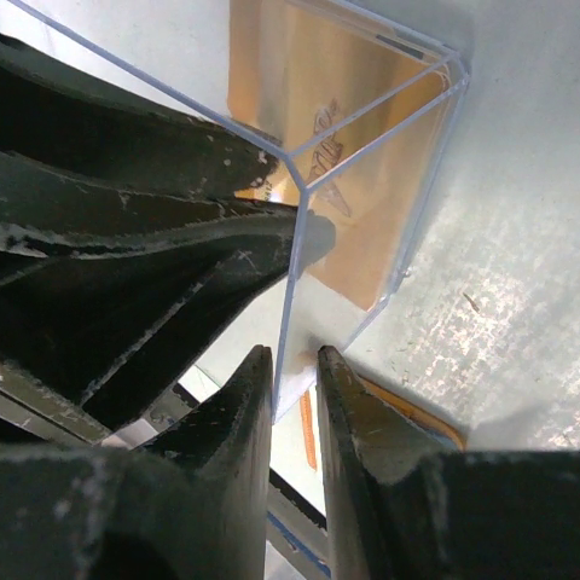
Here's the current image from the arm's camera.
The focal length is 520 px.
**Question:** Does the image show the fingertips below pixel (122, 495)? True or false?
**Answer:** False.

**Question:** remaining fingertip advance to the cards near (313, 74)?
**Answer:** Approx. 0.05 meters.

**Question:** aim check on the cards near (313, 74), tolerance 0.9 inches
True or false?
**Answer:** False.

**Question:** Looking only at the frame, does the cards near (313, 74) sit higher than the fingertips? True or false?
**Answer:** True.

